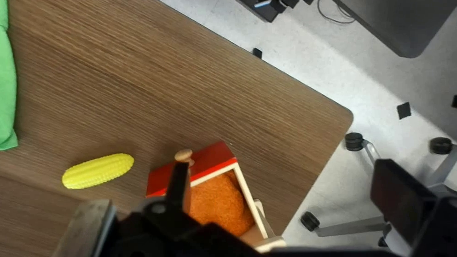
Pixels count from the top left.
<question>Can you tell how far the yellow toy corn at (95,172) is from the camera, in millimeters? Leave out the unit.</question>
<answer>438</answer>
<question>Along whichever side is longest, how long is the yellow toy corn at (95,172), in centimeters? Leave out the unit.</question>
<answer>9</answer>
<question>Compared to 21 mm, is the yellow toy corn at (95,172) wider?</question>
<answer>Yes</answer>
